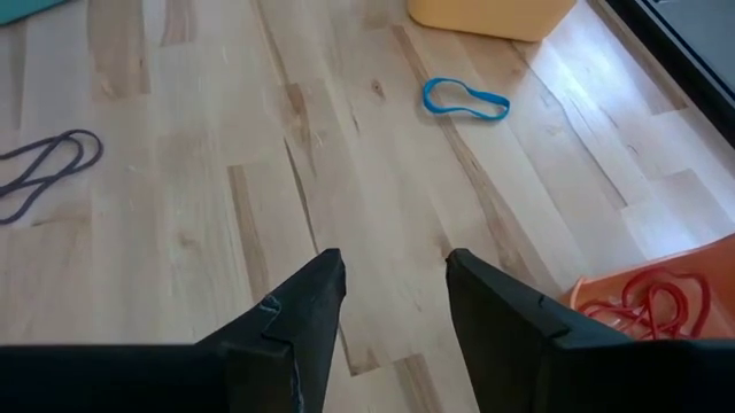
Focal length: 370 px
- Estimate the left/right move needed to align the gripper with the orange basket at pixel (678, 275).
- right 182 mm
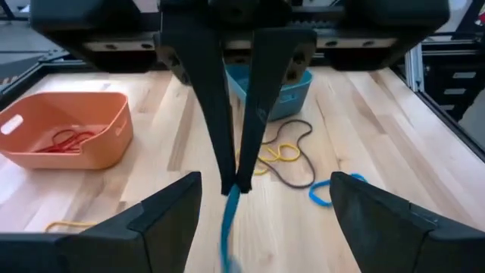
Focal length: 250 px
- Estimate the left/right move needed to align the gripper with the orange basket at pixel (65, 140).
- left 268 mm
